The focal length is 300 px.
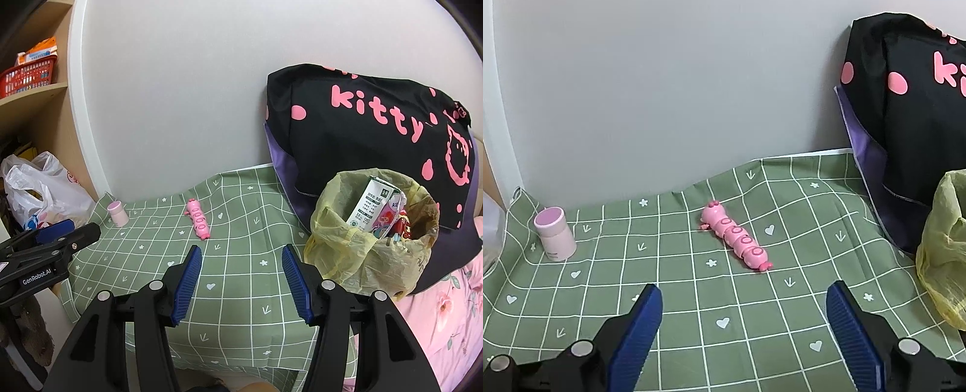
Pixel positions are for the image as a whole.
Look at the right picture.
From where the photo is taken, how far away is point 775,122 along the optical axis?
19.00 inches

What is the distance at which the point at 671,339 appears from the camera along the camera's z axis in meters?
0.300

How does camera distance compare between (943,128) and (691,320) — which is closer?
(691,320)

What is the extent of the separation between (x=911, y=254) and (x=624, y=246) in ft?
1.453

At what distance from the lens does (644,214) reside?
48.8 centimetres

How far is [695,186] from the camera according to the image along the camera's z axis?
0.505 m

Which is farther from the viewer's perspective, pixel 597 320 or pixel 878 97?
pixel 878 97

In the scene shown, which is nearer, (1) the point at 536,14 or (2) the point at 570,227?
(1) the point at 536,14

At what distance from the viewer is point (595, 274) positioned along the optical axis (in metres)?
0.377

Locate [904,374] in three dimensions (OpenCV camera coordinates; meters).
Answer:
(0.047, 0.047, 0.058)

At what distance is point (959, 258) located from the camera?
0.893ft

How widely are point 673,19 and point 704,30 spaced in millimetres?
47

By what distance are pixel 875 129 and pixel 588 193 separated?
479mm

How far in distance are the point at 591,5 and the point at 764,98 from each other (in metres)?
0.304

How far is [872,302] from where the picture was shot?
0.333 meters

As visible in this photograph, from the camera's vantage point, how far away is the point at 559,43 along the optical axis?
0.352m

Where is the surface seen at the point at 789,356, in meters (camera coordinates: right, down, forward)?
(0.067, 0.168, 0.278)
